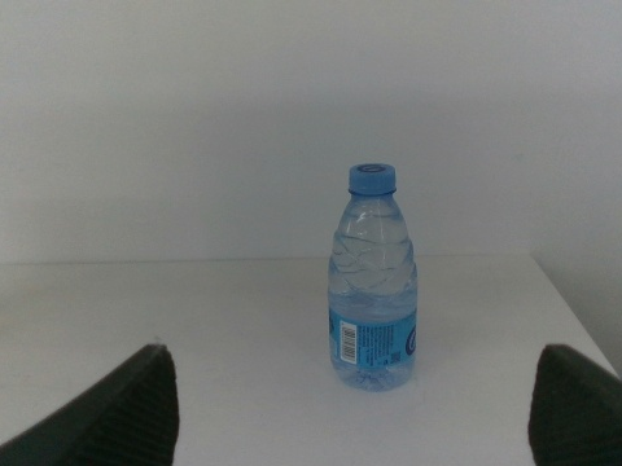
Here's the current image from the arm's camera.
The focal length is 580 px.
Laterally, the bottle seen at (371, 295) lies away from the gripper tips by 2.6 centimeters to the right.
The fingertips would come level with the bottle seen at (371, 295) after a forward move of 25.9 centimeters.
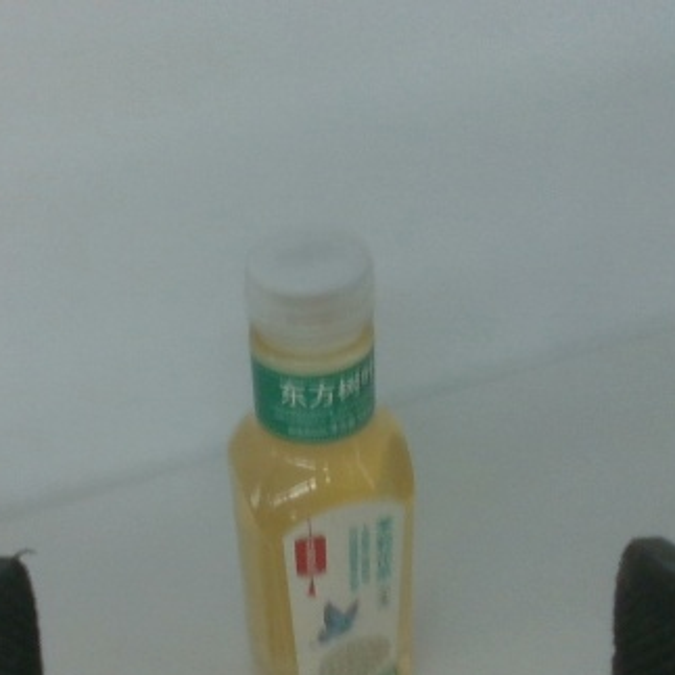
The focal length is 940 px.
The fingertips would come level with the yellow tea bottle after a forward move of 17.5 centimeters.
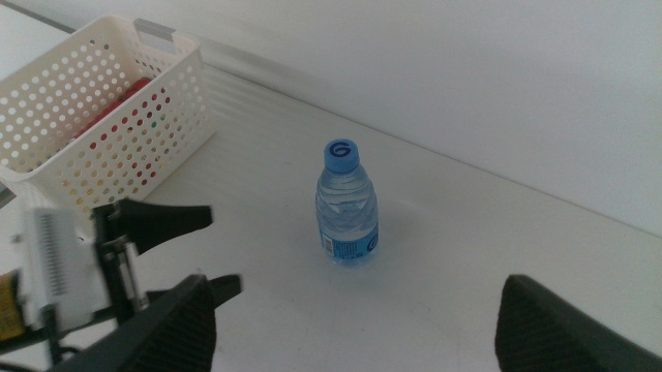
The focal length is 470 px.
The fingertips would come level with the bottle after a forward move of 30.7 centimeters.
